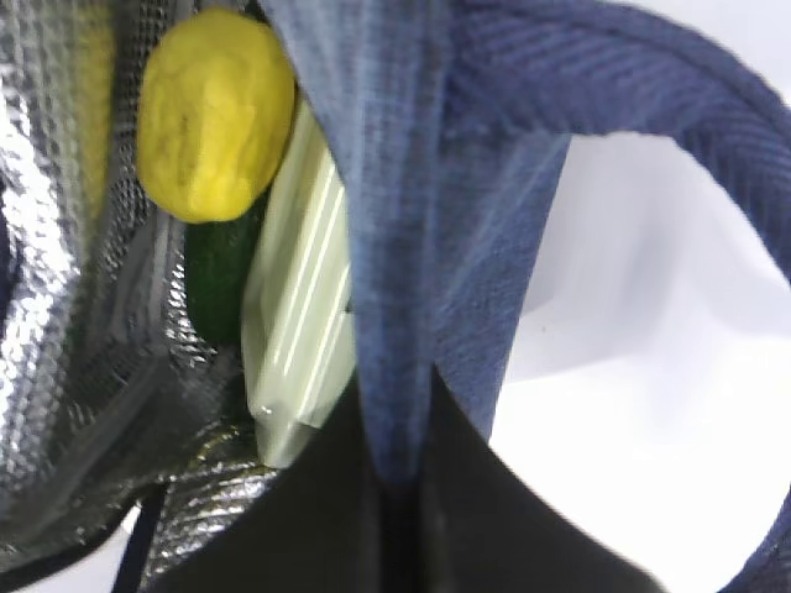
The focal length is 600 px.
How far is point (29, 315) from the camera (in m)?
0.163
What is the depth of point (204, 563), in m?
0.061
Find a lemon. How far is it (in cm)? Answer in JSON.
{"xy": [215, 110], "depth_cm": 17.0}
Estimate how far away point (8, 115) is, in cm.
14.6
